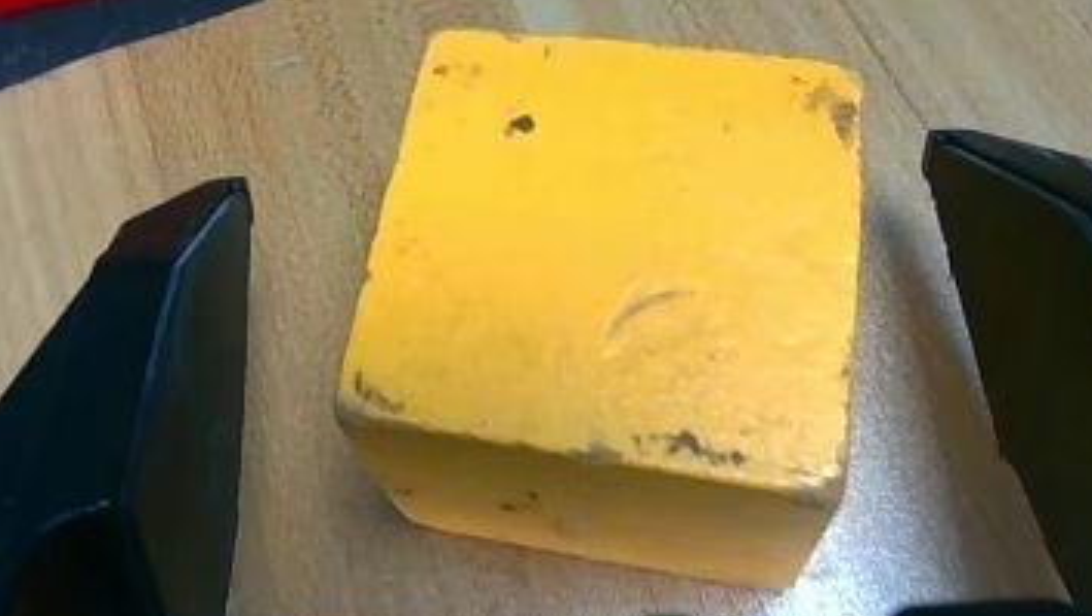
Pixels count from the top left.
The width of the yellow block near [604, 298] is 4.1 cm.
